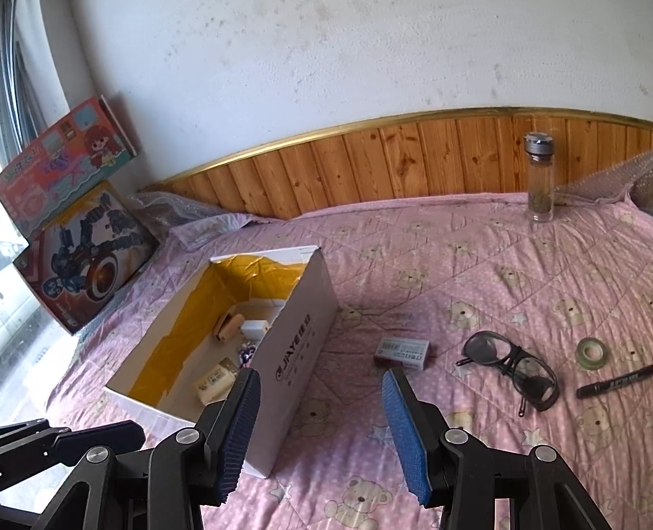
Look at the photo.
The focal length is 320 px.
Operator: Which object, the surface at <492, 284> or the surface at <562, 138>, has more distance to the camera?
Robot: surface at <562, 138>
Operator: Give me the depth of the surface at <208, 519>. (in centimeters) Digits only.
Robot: 25.6
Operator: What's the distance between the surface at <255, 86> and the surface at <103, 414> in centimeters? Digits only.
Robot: 84.0
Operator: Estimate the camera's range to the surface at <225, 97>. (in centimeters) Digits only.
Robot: 76.2
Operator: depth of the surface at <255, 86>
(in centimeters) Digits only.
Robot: 72.4
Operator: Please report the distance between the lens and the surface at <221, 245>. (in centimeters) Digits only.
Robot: 89.5
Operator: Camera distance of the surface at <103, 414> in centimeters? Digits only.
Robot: 44.3
